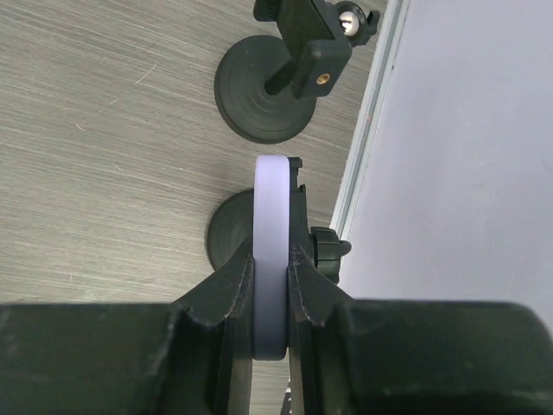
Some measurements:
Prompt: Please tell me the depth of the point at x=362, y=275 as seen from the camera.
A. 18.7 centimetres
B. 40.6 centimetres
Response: B.

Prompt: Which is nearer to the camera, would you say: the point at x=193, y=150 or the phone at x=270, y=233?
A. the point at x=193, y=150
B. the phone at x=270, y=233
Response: B.

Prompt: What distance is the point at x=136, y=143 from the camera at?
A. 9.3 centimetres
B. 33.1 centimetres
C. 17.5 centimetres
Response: B.

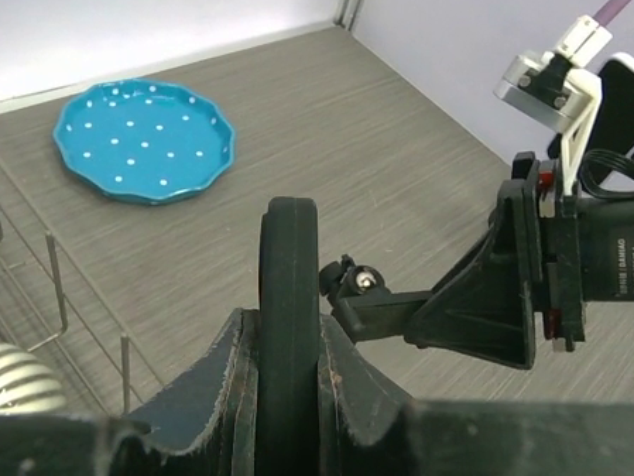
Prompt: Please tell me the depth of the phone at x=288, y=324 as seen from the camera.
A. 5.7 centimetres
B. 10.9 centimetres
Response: B.

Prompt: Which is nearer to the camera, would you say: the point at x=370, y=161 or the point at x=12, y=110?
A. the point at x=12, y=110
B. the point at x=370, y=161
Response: A.

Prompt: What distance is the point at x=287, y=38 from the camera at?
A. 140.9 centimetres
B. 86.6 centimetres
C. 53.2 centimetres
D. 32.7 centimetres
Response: B.

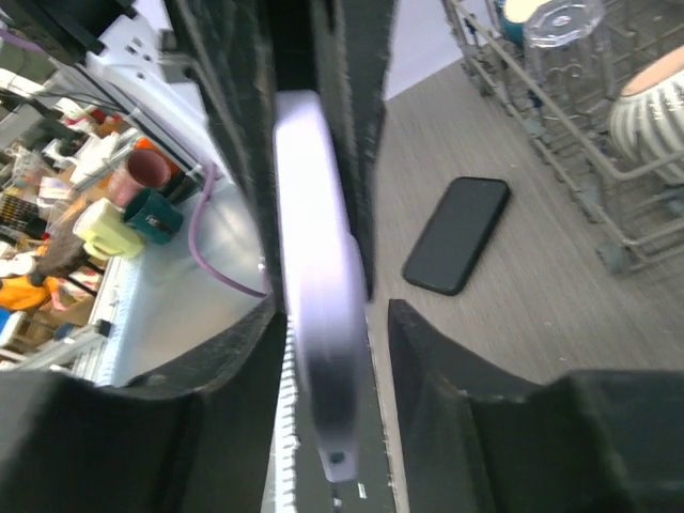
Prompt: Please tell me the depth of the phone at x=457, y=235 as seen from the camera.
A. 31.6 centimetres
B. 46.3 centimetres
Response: B.

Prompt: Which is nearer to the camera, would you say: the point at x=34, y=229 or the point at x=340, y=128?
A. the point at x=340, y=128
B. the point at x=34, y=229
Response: A.

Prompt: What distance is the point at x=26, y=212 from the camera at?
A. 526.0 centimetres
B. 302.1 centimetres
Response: B.

